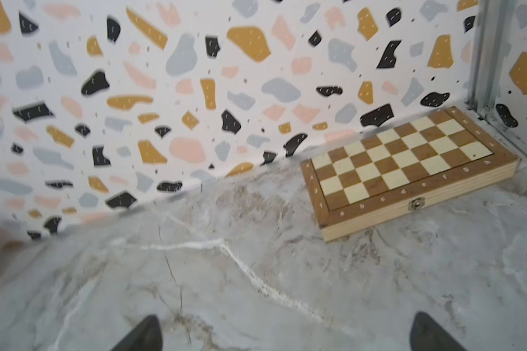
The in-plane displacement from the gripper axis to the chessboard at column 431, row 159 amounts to 180 mm right and 63 mm down.
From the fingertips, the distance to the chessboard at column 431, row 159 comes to 325 mm.
